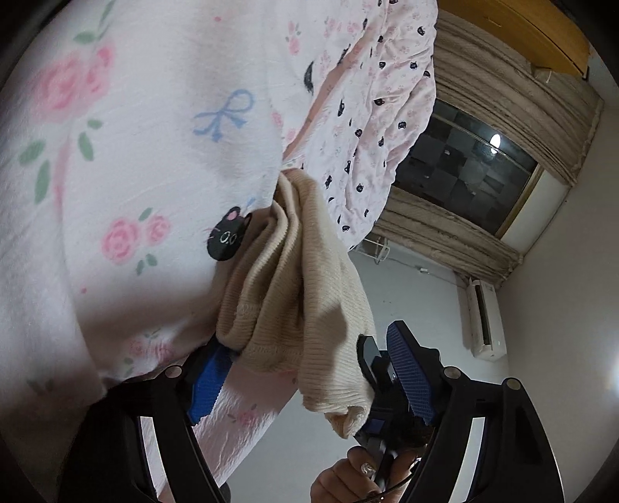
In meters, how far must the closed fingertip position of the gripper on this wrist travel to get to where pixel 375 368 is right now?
0.057

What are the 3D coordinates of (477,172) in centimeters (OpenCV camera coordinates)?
(154.2, -82.8, 168.8)

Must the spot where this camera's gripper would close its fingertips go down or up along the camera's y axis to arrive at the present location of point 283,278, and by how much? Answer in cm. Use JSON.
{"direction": "up", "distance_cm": 2.8}

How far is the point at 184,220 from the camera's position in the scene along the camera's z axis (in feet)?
0.226

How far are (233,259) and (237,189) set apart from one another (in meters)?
0.034

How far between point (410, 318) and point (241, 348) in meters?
2.025

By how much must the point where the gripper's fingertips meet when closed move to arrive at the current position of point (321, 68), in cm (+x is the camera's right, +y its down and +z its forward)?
(1.0, -19.8, 2.1)

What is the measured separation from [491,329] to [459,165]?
1.528m

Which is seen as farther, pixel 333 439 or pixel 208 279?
pixel 333 439

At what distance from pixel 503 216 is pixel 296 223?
268.7cm

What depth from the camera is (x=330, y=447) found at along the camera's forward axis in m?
1.147

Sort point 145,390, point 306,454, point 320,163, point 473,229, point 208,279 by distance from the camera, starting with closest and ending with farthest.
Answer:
point 145,390 < point 208,279 < point 320,163 < point 306,454 < point 473,229

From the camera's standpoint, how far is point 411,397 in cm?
7.8

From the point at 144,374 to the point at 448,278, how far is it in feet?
8.799

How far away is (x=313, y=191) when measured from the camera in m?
0.122

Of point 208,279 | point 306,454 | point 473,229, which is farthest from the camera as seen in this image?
point 473,229

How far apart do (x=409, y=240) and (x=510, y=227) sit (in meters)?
1.168

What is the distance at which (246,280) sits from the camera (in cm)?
9.8

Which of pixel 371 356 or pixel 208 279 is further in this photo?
pixel 371 356

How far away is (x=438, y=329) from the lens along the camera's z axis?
180.1 centimetres

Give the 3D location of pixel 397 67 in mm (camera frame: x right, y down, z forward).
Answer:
(243, -537, 462)

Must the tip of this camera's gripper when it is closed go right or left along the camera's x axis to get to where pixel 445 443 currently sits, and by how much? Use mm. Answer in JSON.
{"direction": "right", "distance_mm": 36}

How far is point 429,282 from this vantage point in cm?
218.3

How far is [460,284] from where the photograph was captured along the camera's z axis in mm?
2199

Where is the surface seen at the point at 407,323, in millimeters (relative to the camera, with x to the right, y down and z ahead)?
(809, 510, 1828)

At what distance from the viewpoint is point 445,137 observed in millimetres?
1598

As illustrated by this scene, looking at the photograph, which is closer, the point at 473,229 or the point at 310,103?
the point at 310,103
